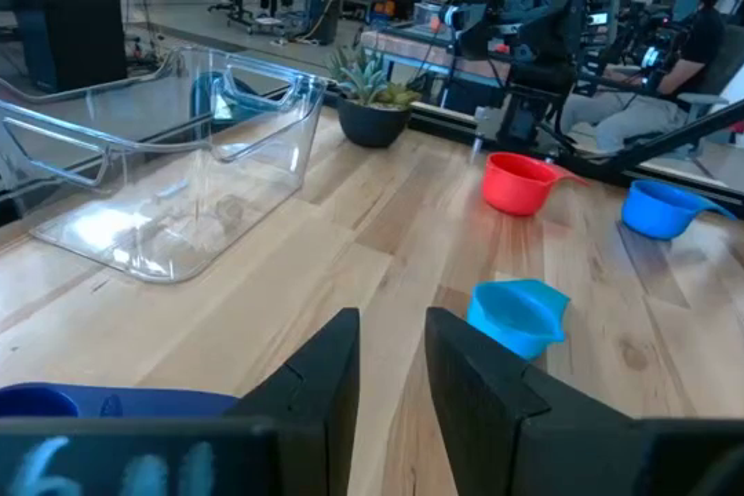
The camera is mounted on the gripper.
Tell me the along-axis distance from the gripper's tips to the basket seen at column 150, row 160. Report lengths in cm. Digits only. 16.1
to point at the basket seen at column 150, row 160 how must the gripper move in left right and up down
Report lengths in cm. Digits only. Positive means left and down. 12.9, -1.8
